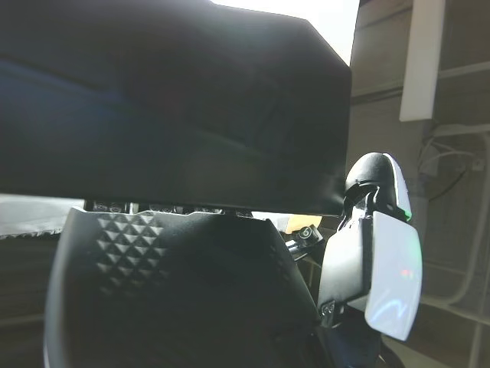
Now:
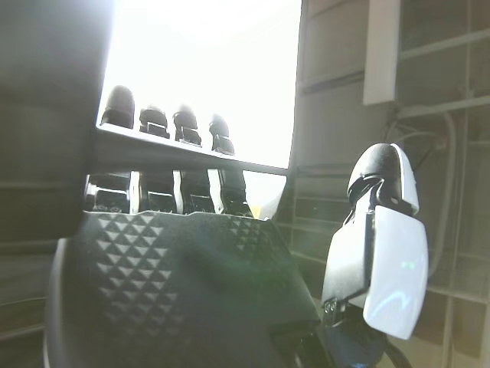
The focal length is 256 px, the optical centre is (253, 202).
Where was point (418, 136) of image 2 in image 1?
[454, 155]
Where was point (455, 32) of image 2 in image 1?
out of view
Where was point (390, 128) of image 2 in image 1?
[425, 146]
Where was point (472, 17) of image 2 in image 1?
out of view
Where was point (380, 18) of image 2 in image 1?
[421, 36]
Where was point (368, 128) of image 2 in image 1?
[402, 144]
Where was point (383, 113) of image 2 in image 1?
[419, 130]
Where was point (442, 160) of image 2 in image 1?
[479, 181]
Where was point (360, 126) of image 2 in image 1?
[394, 142]
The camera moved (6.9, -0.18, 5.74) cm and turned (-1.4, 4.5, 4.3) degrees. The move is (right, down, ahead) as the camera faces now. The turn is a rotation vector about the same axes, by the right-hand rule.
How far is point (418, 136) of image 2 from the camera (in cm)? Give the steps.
In image 1: (454, 155)
Lens distortion: too large to triangulate
Estimated depth ≈ 200.2 cm
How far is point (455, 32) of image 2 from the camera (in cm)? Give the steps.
In image 1: out of view, so can't triangulate
Estimated depth ≈ 170.7 cm
